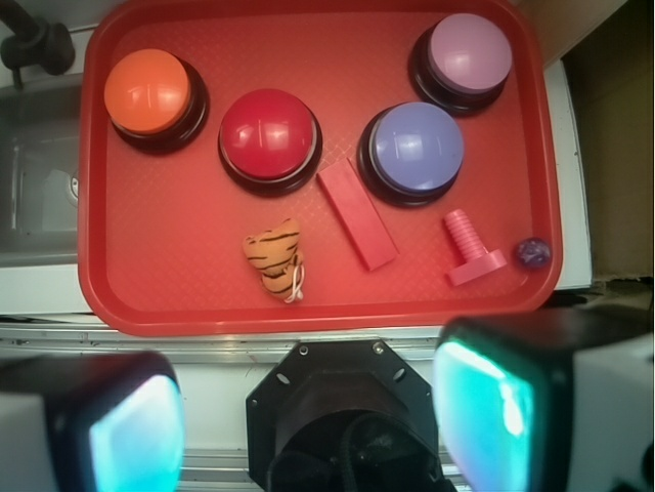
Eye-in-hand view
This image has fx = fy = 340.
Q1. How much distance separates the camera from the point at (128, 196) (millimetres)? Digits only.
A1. 294

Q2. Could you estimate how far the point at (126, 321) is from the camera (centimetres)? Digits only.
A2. 28.4

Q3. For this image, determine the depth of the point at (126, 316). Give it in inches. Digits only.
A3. 11.3

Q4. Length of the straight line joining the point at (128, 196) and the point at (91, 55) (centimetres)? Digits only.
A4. 13.5

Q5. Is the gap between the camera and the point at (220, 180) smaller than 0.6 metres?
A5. Yes

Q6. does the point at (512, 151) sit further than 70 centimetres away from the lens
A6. No

